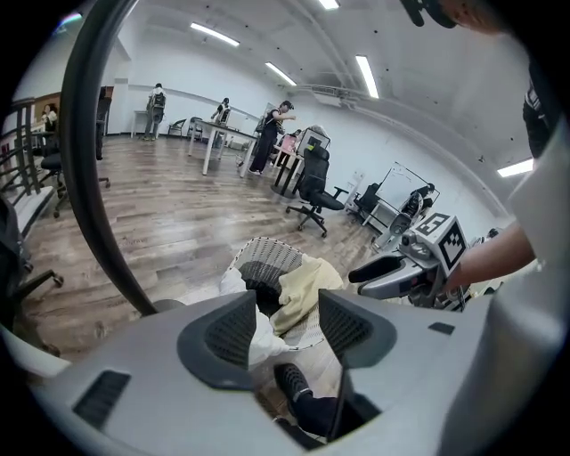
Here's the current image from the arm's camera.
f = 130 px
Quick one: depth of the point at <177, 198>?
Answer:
1.12 m
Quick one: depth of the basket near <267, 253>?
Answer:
0.62 m
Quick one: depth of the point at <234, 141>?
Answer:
4.20 m
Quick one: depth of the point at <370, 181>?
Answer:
3.25 m
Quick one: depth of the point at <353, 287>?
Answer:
1.18 m
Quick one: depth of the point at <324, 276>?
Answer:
0.49 m
